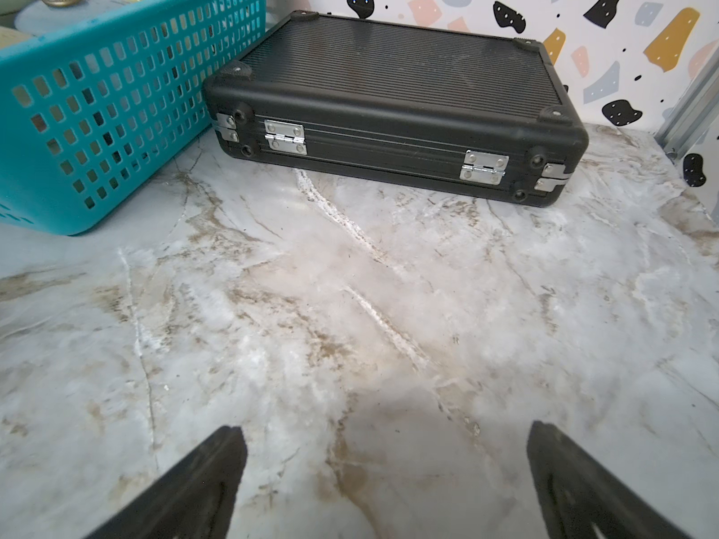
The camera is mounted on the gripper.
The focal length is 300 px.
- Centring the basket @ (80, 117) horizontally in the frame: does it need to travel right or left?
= right
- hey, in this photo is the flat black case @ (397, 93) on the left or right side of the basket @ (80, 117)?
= right
